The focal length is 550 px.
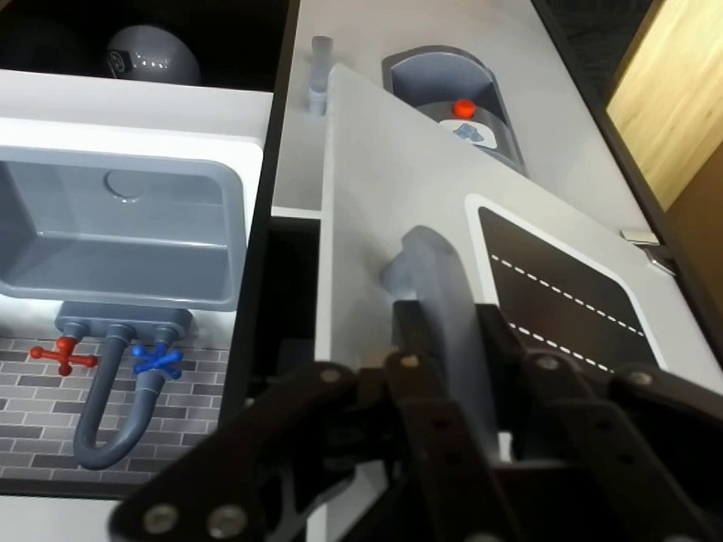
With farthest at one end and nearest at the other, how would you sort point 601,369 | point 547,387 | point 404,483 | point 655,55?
1. point 655,55
2. point 601,369
3. point 547,387
4. point 404,483

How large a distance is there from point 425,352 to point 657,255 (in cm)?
31.3

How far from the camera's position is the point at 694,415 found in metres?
0.109

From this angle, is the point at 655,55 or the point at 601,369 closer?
the point at 601,369

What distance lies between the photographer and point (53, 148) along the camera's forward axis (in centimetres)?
41.2

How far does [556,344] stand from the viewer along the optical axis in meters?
0.237

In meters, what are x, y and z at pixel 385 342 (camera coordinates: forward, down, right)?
(0.177, 0.023, 0.008)

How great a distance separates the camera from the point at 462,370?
14.3cm

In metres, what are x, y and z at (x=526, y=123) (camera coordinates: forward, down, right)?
(0.489, -0.129, 0.145)

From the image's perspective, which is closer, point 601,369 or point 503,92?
point 601,369

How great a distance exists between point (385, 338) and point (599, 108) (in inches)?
17.30

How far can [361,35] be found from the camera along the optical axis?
0.564 meters

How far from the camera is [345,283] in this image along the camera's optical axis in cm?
17.6

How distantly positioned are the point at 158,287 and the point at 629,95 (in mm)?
536

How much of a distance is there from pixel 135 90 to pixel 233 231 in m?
0.141

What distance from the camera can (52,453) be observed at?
530 millimetres

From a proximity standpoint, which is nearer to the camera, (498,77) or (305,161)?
(305,161)

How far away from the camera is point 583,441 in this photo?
0.094m

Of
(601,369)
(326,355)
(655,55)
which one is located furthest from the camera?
(655,55)

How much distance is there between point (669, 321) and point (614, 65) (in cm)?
40.9

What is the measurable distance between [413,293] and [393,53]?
42.6 centimetres

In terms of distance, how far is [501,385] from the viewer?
0.467 ft

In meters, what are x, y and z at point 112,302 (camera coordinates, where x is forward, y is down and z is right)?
(0.549, 0.031, -0.250)
